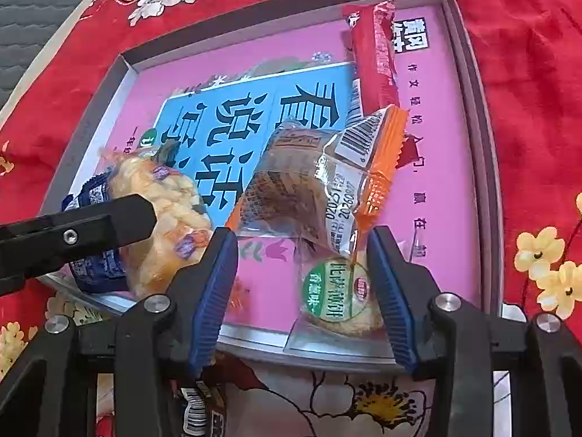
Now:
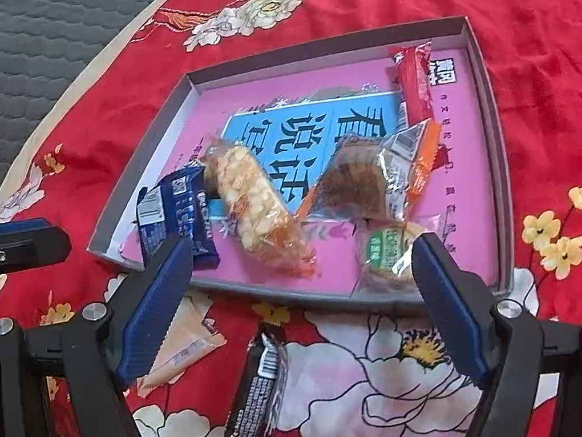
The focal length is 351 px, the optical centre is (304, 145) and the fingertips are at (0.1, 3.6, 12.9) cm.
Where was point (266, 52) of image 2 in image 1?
[207, 20]
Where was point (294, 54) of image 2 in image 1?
[237, 20]
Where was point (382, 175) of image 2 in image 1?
[322, 191]
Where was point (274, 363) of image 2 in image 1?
[201, 419]
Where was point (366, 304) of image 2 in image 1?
[308, 357]
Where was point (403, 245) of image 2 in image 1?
[352, 285]
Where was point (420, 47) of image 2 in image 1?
[381, 4]
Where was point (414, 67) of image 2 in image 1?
[372, 31]
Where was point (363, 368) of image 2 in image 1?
[308, 423]
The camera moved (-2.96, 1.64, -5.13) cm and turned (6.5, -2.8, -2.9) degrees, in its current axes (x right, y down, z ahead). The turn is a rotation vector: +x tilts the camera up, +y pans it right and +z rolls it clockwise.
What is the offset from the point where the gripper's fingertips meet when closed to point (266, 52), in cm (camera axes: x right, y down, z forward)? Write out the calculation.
Match in image 1: (207, 20)
Lens distortion: too large to triangulate
Depth ≈ 33.7 cm
Right of the camera ≈ -3.8 cm
Down from the camera ≈ -9.1 cm
From the fingertips = (right, down, depth) − fingertips = (-3.8, -9.1, 33.7) − (0.1, 3.6, 12.9) = (-3.9, -12.7, 20.8) cm
If I closed now, would that point be between the fingertips? no
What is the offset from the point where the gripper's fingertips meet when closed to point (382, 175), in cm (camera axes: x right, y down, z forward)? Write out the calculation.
Match in image 1: (322, 191)
Lens distortion: small
Without the rotation = (322, 191) rotated by (-6.5, 2.8, 2.9) degrees = (336, 234)
Parallax in y = 234 − 175 = 59 px
Pixels from centre = 234 − 145 = 89 px
Depth = (focal length × move down − pixels from centre × move ahead) ÷ parallax = (351 × 1.64 − 89 × (-5.13)) ÷ 59 = (575.64 − (-456.57)) ÷ 59 = 1032.21 ÷ 59 = 17.5 cm
Right of the camera = (x − centre x) × depth ÷ focal length = (382 − 304) × 17.5 ÷ 351 = 3.9 cm
Down from the camera = (y − centre y) × depth ÷ focal length = (175 − 145) × 17.5 ÷ 351 = 1.5 cm
From the fingertips = (right, down, depth) − fingertips = (3.9, 1.5, 17.5) − (0.1, 3.6, 12.9) = (3.8, -2.1, 4.6) cm
If I closed now, would that point be between the fingertips? no
